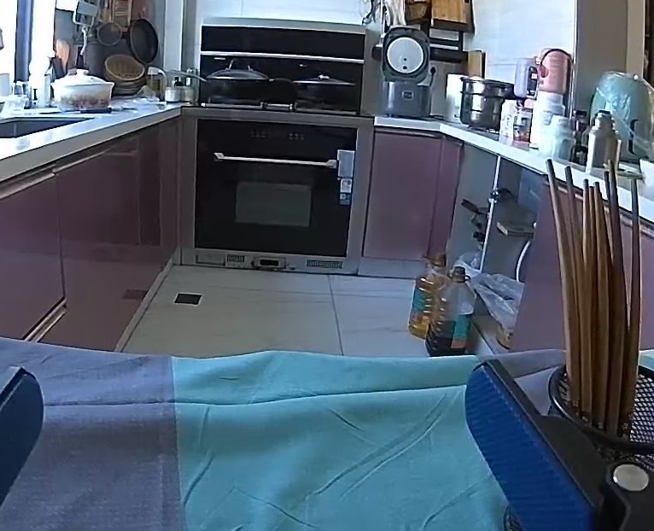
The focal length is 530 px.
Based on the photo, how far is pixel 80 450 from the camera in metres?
0.275

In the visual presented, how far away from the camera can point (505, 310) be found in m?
1.628

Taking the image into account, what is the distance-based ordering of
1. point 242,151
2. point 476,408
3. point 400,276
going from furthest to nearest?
point 400,276 > point 242,151 > point 476,408

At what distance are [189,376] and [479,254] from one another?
1.666 m

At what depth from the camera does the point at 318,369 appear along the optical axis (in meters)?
0.394

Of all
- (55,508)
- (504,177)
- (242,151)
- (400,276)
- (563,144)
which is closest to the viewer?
(55,508)

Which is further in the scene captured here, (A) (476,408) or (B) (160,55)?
(B) (160,55)

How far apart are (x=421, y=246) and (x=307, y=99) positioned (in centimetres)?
88.1

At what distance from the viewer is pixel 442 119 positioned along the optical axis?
2405mm

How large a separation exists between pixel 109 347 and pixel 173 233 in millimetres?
950

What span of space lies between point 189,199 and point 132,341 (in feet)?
2.702

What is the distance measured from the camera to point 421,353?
1.885 meters

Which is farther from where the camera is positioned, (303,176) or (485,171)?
(303,176)

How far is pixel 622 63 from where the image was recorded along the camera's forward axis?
1633 mm

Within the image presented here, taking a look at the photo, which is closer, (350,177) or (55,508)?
(55,508)

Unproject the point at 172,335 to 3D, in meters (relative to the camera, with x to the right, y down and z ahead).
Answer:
(-0.549, 0.256, 1.830)

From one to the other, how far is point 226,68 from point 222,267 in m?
0.965

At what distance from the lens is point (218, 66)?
2501mm

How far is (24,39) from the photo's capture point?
1.832 m

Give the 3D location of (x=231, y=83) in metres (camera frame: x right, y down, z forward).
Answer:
(-0.434, -0.851, 2.326)

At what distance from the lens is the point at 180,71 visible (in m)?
2.546

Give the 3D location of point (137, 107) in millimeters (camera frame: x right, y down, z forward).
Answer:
(-771, -648, 1986)

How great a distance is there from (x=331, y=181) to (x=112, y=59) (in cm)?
128.5
